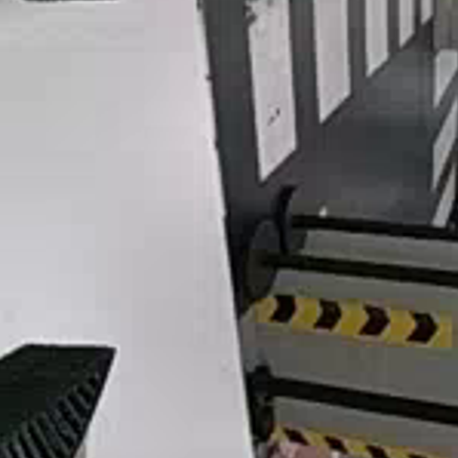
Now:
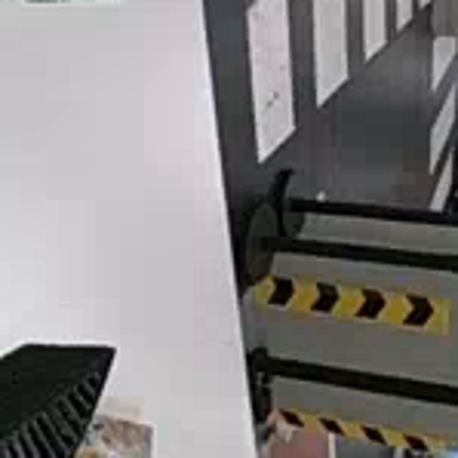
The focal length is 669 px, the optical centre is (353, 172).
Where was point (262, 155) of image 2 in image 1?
[264, 172]
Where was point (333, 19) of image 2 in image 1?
[335, 35]
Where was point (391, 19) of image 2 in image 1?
[393, 33]
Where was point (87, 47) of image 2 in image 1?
[79, 76]
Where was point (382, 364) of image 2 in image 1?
[386, 382]
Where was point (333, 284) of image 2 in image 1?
[336, 301]
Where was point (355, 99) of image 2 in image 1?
[357, 115]
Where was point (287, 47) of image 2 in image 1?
[289, 63]
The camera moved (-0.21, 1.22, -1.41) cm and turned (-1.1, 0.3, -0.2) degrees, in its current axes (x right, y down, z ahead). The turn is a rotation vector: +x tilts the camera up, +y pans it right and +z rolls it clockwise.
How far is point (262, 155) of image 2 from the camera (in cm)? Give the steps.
Match in image 1: (264, 172)
Lens distortion: small
With the camera's turn undone = (264, 172) rotated by (1.1, -0.3, 0.2) degrees = (260, 159)
Disparity in y = 159 - 155 = 4 px, too small to triangulate
Depth by eye: about 271.3 cm
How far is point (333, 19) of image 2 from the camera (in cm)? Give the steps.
Match in image 1: (335, 35)
Lens distortion: small
With the camera's turn undone = (335, 35) rotated by (1.1, -0.3, 0.2) degrees = (332, 21)
Disparity in y = 21 - 19 = 2 px, too small to triangulate
Depth by eye: about 343.5 cm
